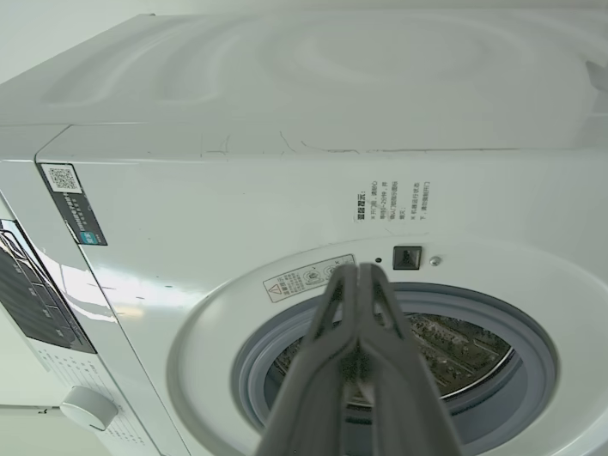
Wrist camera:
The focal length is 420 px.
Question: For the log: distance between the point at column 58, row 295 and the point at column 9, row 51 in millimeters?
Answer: 679 millimetres

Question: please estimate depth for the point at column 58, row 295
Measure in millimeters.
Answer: 367 millimetres

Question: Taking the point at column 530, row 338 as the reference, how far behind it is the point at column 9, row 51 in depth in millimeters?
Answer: 462 millimetres

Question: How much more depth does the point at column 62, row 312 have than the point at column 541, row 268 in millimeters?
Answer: 65 millimetres

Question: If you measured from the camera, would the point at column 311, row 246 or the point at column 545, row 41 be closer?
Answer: the point at column 311, row 246

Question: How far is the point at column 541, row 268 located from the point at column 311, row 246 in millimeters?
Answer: 186 millimetres

